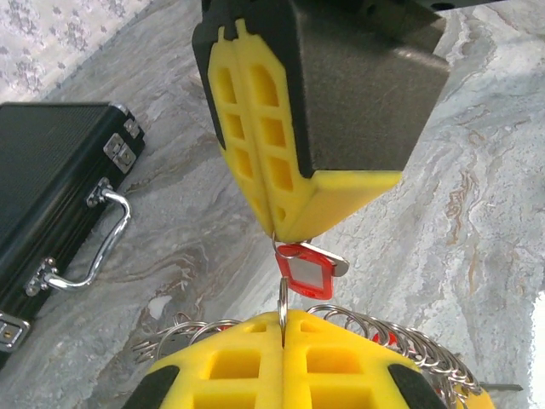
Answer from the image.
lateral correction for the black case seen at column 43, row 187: left
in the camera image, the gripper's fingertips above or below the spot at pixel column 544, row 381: above
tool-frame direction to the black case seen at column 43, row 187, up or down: down
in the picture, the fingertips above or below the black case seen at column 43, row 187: below
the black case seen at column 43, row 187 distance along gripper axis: 214 mm
